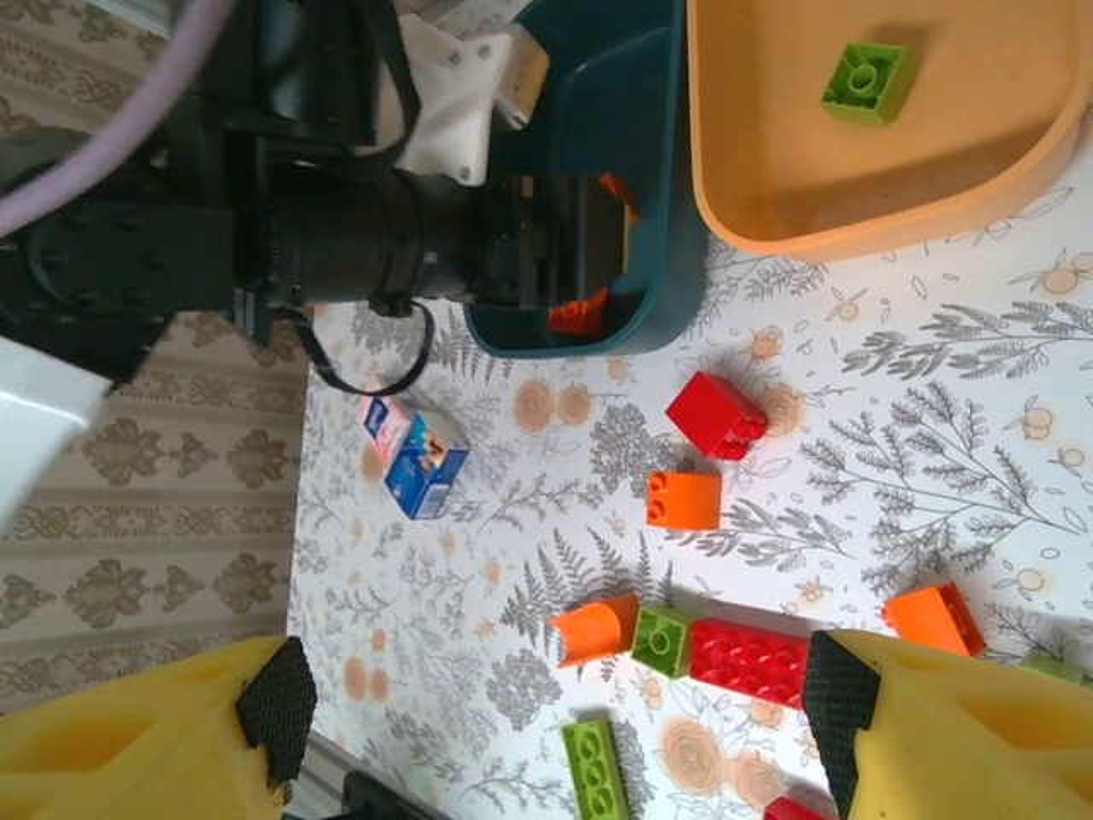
[request] Calculate the distance from the blue-and-pink carton at pixel (417, 462) to the worktop at pixel (957, 410).
[reply] Close to 0.380 m.
[request] Do you know how wide the loose brick is?
[reply] I'd estimate 0.050 m.
[request] In the actual world, the loose brick at pixel (719, 415) is how far from the green brick at pixel (865, 81)?
[reply] roughly 0.184 m
[request] What is the distance between the camera and the loose brick?
[reply] Depth: 0.357 m.
